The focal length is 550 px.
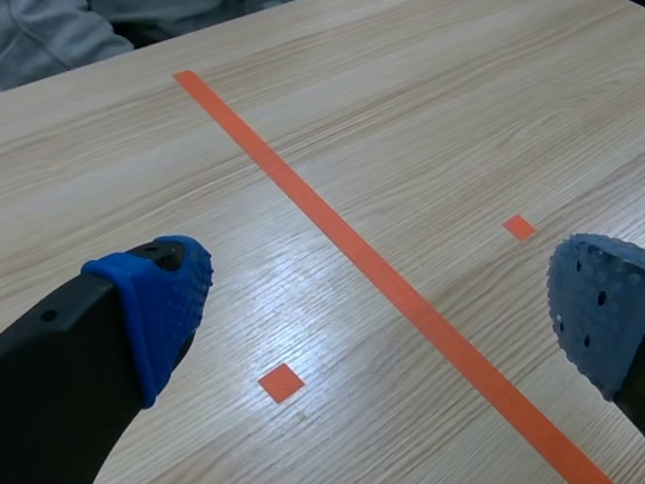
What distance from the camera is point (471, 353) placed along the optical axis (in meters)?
0.340

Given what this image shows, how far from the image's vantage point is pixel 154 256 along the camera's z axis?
10.4 cm

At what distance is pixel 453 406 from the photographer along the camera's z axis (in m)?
0.317

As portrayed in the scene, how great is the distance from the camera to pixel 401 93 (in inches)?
20.59

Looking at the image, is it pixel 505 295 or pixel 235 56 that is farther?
pixel 235 56

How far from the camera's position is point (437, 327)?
0.352 m

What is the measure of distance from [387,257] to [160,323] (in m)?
0.296

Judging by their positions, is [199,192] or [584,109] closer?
[199,192]

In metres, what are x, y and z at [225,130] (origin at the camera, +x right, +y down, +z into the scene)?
(-0.084, -0.098, 0.478)

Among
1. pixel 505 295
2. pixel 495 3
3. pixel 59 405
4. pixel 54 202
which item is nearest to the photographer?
pixel 59 405

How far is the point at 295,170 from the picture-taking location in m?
0.447

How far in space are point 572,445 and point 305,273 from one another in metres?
0.194

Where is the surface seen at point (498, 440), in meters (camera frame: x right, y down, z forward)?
(0.099, 0.112, 0.304)

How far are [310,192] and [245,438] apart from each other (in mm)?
198

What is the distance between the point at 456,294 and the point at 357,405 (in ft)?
0.349

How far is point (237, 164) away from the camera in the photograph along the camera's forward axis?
450 mm

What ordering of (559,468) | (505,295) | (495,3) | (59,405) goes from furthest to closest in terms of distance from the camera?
(495,3) → (505,295) → (559,468) → (59,405)

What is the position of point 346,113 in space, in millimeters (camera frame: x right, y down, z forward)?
(22, -118, 499)

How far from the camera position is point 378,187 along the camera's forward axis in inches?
17.21

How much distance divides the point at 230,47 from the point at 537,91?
0.315m

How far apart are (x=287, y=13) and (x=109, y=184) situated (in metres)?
0.312

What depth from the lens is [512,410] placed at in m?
0.316

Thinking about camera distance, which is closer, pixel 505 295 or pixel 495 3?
pixel 505 295
